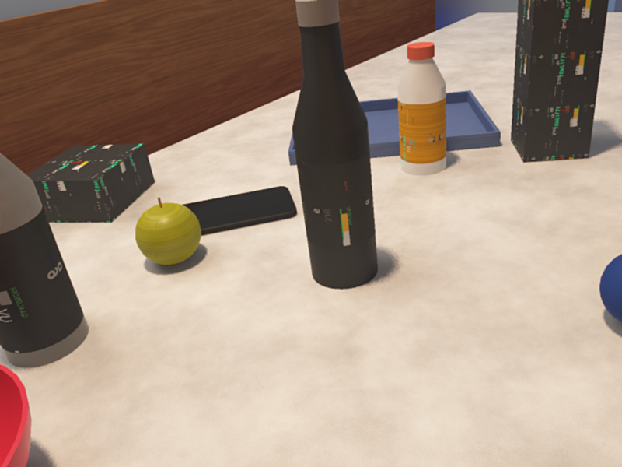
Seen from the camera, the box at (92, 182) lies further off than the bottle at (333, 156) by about 20.7 cm.
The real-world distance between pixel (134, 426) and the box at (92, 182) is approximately 34.2 cm.
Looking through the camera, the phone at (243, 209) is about 63.2 cm away.
